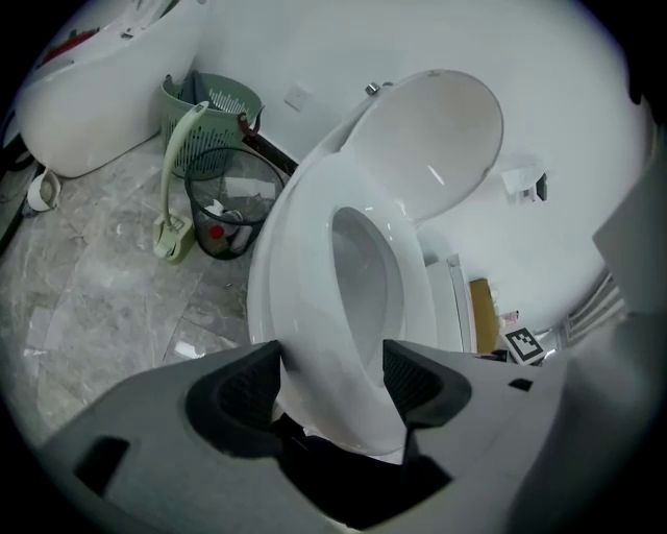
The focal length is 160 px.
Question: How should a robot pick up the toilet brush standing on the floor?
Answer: It should grip the brush by its long handle and keep clear of the bristle end.

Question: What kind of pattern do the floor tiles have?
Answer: They have a grey, marble-like pattern with lighter veins.

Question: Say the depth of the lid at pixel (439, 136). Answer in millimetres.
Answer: 275 mm

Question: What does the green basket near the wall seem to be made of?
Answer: It seems to be made of plastic.

